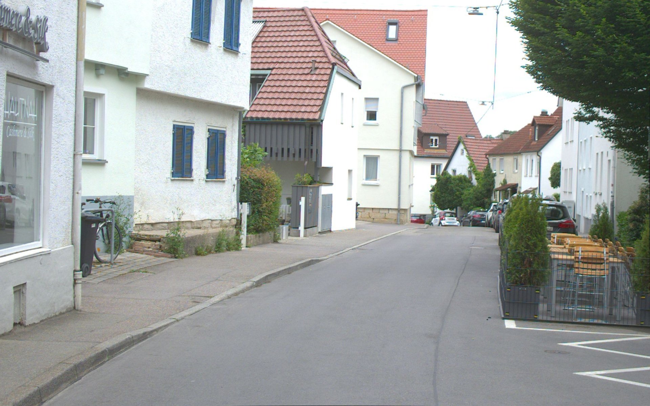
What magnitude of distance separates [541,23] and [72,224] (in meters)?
13.6

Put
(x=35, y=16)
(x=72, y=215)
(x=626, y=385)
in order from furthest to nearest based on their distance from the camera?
(x=72, y=215)
(x=35, y=16)
(x=626, y=385)

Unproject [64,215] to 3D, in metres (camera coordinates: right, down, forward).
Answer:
(-2.70, 0.17, 12.13)

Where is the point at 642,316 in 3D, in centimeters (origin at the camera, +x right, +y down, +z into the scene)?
(429, 157, 1556)

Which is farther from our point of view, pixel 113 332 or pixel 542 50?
pixel 542 50

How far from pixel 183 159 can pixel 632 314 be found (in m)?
11.3

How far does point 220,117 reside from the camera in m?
24.8

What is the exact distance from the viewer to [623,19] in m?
20.8

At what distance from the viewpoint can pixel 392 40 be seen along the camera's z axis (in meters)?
65.1

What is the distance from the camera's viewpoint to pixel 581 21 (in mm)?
21494

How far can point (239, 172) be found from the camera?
25883 millimetres

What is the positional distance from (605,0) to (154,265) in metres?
9.39

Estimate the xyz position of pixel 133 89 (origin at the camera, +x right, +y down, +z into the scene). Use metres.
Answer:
(-3.46, -1.99, 21.20)

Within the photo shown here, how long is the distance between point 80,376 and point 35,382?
0.58 metres

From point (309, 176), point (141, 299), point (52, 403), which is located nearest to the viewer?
point (52, 403)

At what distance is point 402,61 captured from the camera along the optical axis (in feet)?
193

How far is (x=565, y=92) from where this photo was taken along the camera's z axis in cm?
2408

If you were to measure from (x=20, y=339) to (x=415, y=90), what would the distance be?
49217 mm

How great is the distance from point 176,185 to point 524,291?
34.8 feet

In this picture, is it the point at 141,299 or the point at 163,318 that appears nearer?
the point at 163,318

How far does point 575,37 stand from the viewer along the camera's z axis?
2133cm

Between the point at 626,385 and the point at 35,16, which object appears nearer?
the point at 626,385

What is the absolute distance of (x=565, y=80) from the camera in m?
22.4
